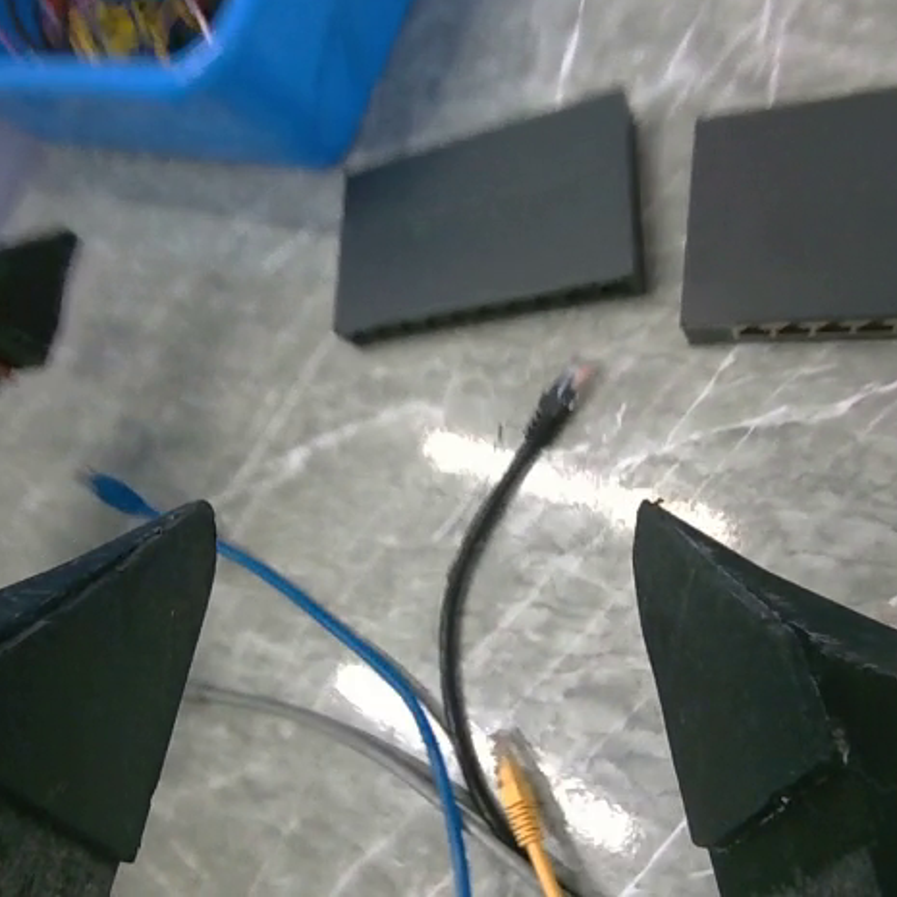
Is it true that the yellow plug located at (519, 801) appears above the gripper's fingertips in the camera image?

No.

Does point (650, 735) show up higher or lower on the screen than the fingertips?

In the photo, point (650, 735) appears lower than the fingertips.

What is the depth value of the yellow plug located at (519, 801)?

From where the picture was taken, the yellow plug located at (519, 801) is about 296 millimeters away.

